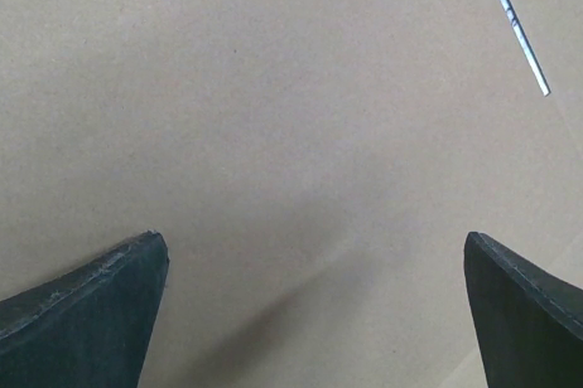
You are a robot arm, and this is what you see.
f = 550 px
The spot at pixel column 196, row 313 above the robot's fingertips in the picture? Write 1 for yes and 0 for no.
0
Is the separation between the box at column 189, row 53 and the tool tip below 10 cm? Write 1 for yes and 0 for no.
1
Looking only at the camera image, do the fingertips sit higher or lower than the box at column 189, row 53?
lower
